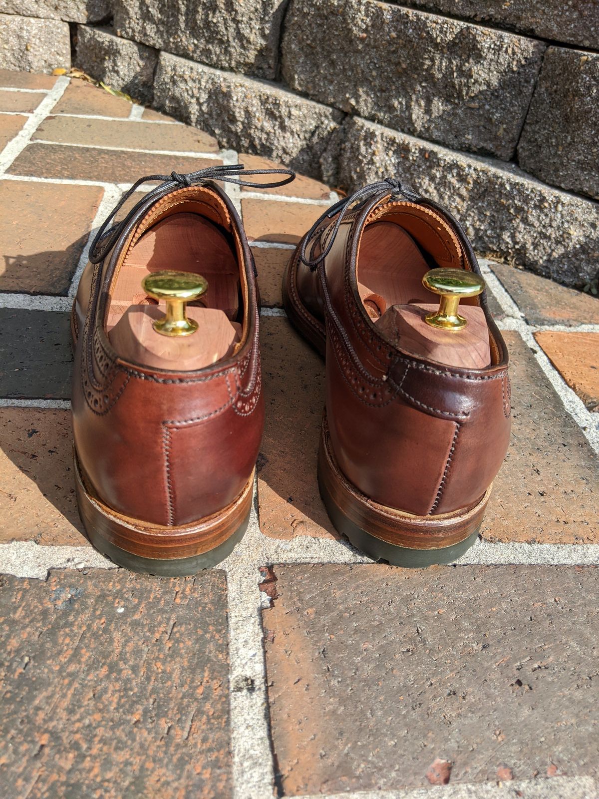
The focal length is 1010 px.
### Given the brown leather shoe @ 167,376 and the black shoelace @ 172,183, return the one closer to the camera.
brown leather shoe

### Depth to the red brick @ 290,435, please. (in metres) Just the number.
0.515

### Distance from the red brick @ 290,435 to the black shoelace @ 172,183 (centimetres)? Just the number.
13.8

